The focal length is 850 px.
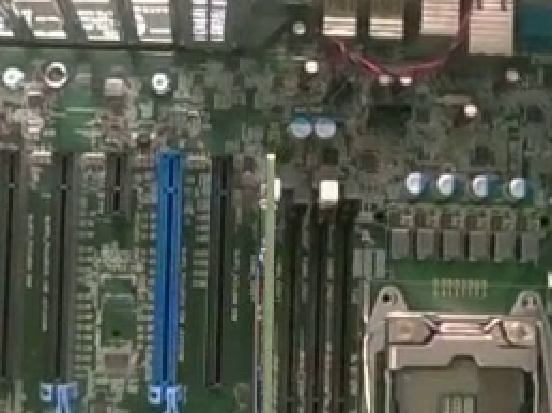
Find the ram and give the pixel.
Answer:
(266, 411)

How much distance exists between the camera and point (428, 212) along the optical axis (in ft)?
1.117

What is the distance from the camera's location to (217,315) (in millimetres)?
325

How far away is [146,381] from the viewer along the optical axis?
0.322m

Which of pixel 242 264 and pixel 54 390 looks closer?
pixel 54 390

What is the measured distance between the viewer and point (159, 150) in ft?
1.099

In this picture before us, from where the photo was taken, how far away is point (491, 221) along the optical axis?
0.342m

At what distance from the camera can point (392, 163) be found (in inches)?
13.48

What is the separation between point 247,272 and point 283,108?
0.067 m

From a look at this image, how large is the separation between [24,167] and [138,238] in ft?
0.169

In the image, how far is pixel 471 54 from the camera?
0.321 meters

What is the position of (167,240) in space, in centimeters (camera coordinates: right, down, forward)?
(-4.2, 1.3, 32.1)

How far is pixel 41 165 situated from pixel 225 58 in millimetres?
84

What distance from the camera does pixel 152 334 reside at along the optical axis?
1.063 feet

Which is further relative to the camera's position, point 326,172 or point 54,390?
point 326,172

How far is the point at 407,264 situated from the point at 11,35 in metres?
0.177

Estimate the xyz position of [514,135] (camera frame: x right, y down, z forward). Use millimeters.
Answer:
(95, -27, 349)
